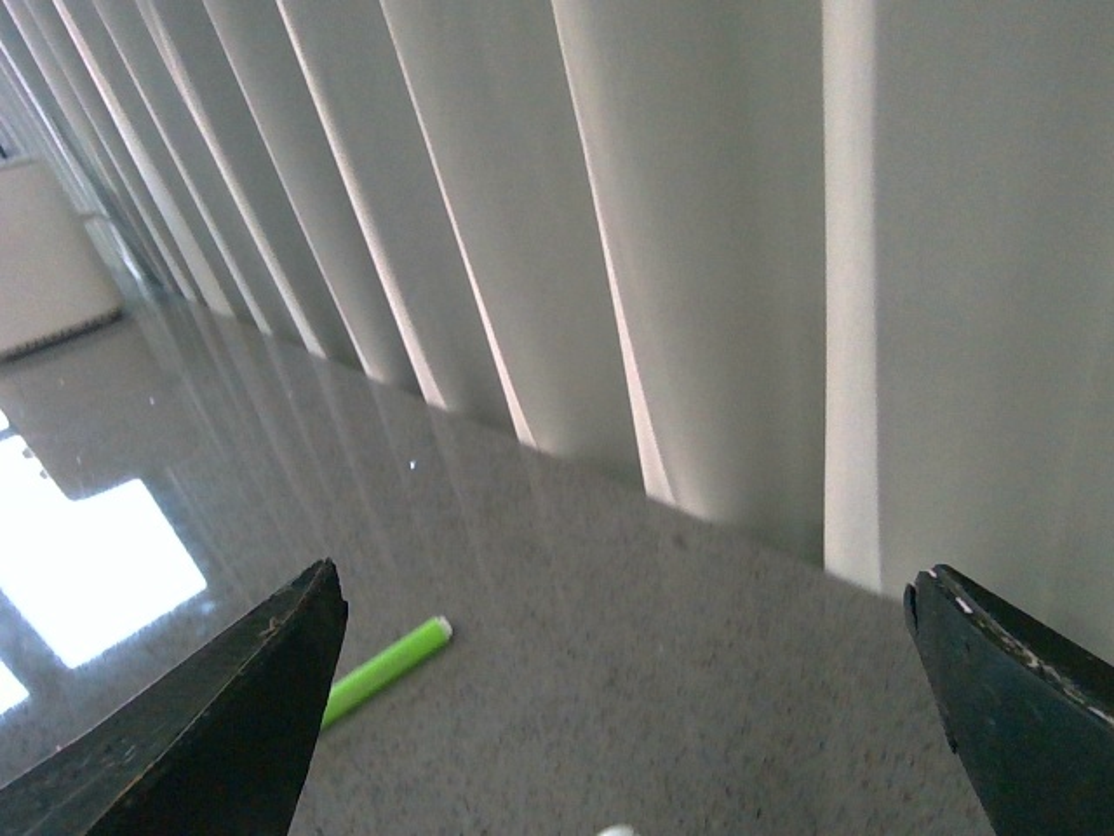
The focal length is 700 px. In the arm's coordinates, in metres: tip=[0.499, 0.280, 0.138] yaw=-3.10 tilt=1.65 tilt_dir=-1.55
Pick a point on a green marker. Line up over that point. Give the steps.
Green marker: at (430, 636)
Where the gripper would land: below the picture
Error right in the picture ≈ -0.131 m
Error up in the picture ≈ 0.239 m
Picture right, in the arm's axes = (cos(yaw), sin(yaw)) = (cos(-3.10), sin(-3.10)) = (-0.999, -0.042)
Picture up, in the arm's axes = (-sin(yaw), cos(yaw)) = (0.042, -0.999)
Move = error right × picture right + error up × picture up = -0.131 × (-0.999, -0.042) + 0.239 × (0.042, -0.999) = (0.141, -0.233) m
Target = tip + move = (0.499, 0.280) + (0.141, -0.233) = (0.640, 0.047) m
Distance to move = √(0.141² + (-0.233)²) = 0.272 m
Already lined up (within 0.02 m)? 0.272 ≥ 0.02, so no
